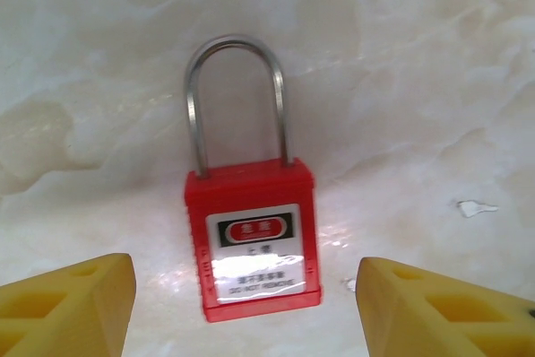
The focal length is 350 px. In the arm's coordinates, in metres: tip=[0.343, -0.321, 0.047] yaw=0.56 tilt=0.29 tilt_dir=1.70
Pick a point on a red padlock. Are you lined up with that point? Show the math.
Red padlock: at (254, 240)
Where the gripper would land: (241, 251)
Error right in the image: about 0.004 m
Error up in the image: about 0.003 m
Image right, in the arm's axes = (cos(yaw), sin(yaw)) = (cos(0.56), sin(0.56)) = (0.847, 0.531)
Image up, in the arm's axes = (-sin(yaw), cos(yaw)) = (-0.531, 0.847)
Move = error right * image right + error up * image up = 0.004 * (0.847, 0.531) + 0.003 * (-0.531, 0.847) = (0.002, 0.005) m
Goal = tip + move = (0.343, -0.321) + (0.002, 0.005) = (0.345, -0.316) m
Length of the move = sqrt(0.002^2 + 0.005^2) = 0.005 m
Lined up (within 0.02 m)? 0.005 < 0.02, so yes
